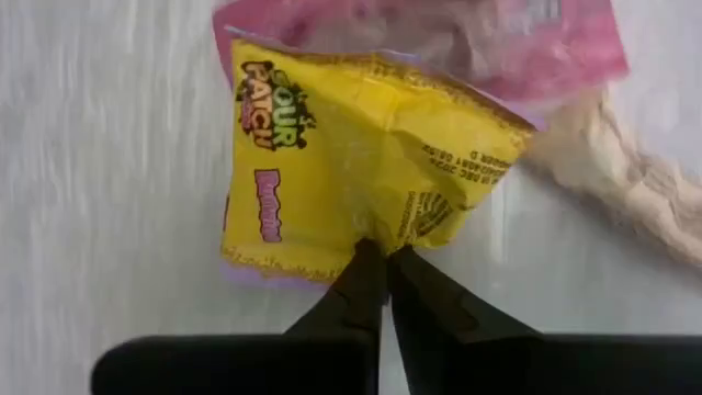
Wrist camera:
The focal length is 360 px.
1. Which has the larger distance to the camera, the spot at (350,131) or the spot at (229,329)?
the spot at (229,329)
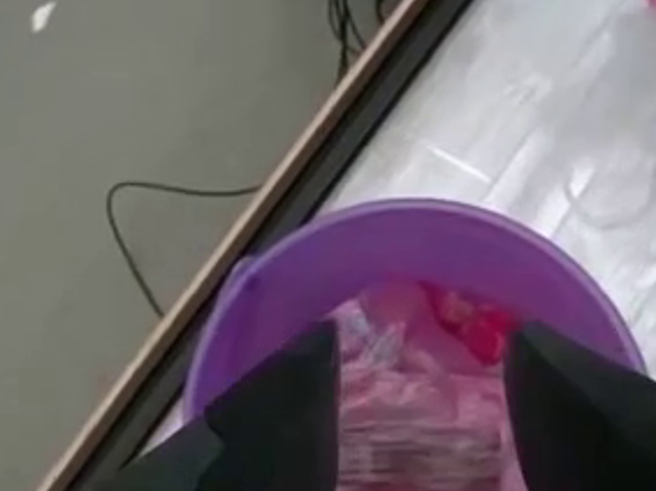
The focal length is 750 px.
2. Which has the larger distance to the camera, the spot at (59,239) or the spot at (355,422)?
the spot at (59,239)
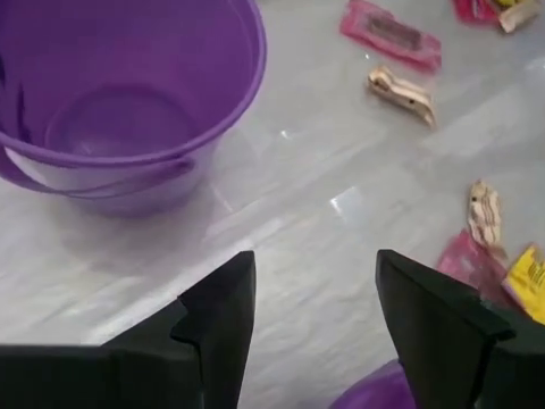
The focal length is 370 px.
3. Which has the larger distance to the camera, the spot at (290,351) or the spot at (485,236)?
the spot at (485,236)
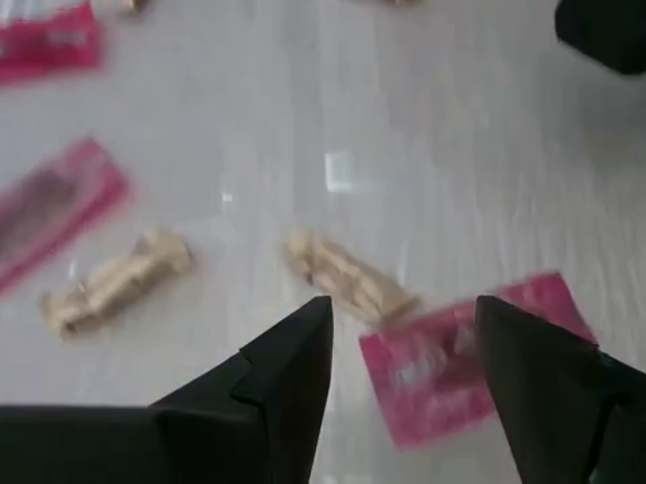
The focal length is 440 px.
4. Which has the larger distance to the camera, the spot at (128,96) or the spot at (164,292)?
the spot at (128,96)
